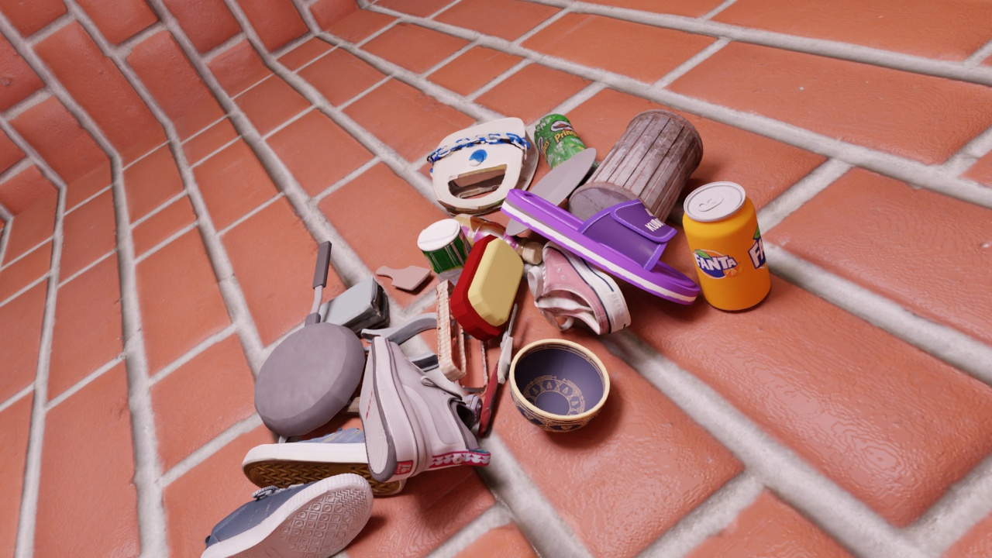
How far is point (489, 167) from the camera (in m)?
1.234
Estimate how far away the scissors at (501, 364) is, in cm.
88.9
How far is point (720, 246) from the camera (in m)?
0.787
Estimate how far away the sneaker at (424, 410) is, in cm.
85.3
